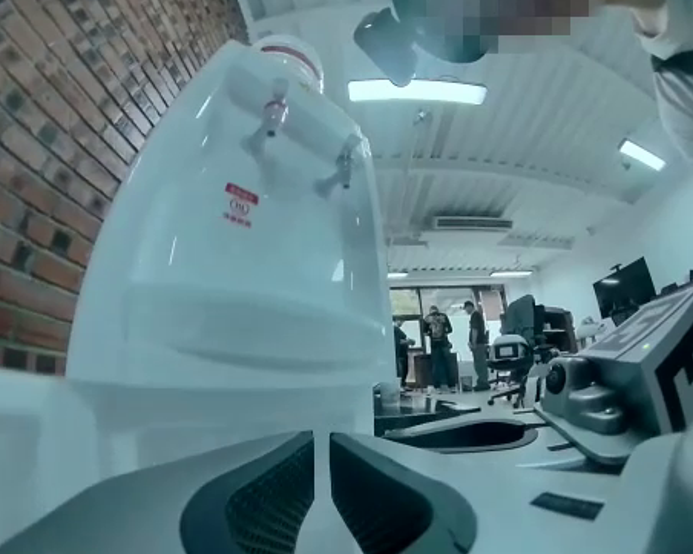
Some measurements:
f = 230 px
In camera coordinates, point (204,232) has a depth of 16.2 cm.
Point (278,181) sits 25.0 cm from the camera.
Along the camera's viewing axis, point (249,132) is 22.9 cm out.
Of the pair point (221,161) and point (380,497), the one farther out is point (221,161).
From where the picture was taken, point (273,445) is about 7.3 cm away.
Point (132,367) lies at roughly 8.3 cm from the camera.
